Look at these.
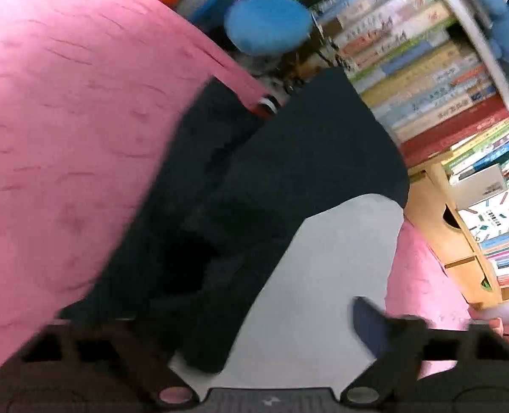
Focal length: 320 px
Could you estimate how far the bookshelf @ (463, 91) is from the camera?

The bookshelf @ (463, 91) sits 321 mm from the camera.

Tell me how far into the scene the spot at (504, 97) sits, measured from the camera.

The camera's distance to the spot at (504, 97) comes out to 298 mm.

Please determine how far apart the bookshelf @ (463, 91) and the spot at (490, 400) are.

The bookshelf @ (463, 91) and the spot at (490, 400) are 393 mm apart.

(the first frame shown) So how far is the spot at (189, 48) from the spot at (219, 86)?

The spot at (189, 48) and the spot at (219, 86) are 47 mm apart.

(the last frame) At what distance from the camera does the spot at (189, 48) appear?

The camera is separated from the spot at (189, 48) by 261 mm.

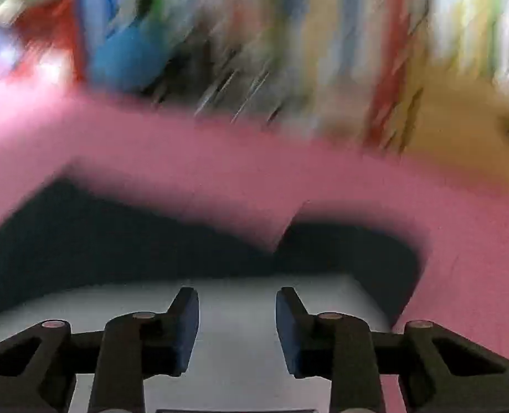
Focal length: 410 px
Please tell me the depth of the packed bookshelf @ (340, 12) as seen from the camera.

In this image, the depth of the packed bookshelf @ (340, 12) is roughly 362 mm.

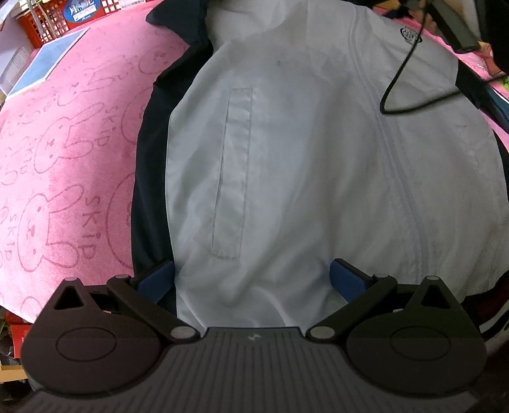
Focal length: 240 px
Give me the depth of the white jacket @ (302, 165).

The camera's distance to the white jacket @ (302, 165) comes out to 160 mm.

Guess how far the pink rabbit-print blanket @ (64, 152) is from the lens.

From the viewpoint of this photo, the pink rabbit-print blanket @ (64, 152) is 180 mm away.

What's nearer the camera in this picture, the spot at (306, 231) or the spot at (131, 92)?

For the spot at (306, 231) versus the spot at (131, 92), closer to the camera is the spot at (306, 231).

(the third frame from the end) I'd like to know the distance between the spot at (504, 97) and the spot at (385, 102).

The 3D distance between the spot at (504, 97) and the spot at (385, 102) comes to 163 mm.

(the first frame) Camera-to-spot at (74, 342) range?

The camera is separated from the spot at (74, 342) by 71 mm.

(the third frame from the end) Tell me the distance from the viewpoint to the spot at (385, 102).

Measured from the camera, the spot at (385, 102) is 367 mm away.

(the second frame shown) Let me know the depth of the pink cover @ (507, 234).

The depth at the pink cover @ (507, 234) is 313 mm.

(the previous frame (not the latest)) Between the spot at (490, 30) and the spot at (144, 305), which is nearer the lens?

When the spot at (144, 305) and the spot at (490, 30) are compared by distance to the camera, the closer is the spot at (144, 305).

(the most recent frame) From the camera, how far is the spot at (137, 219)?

The estimated depth of the spot at (137, 219) from the camera is 151 mm.

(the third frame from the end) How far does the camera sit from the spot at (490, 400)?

The camera's distance to the spot at (490, 400) comes out to 45 mm.

